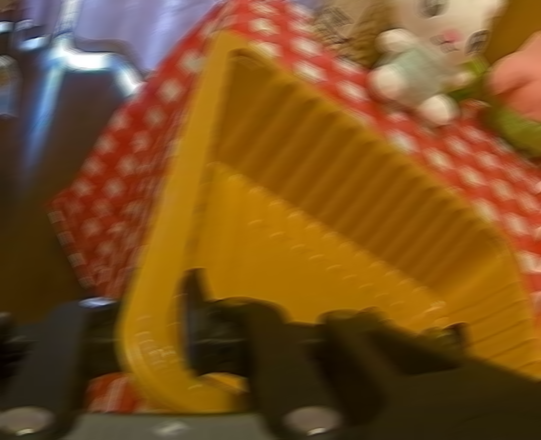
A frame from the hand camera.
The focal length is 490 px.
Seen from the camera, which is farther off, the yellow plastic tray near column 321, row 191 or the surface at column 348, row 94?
The surface at column 348, row 94.
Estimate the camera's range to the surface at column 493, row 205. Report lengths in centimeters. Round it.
About 52 cm.
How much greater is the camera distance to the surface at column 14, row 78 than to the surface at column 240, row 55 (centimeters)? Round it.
About 57 cm.
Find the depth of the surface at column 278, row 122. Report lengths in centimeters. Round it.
About 26 cm.
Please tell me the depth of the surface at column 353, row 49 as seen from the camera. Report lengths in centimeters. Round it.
About 56 cm.
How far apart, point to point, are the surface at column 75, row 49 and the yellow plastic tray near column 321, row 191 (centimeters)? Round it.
About 156 cm.
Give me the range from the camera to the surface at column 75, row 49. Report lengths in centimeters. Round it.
About 155 cm.
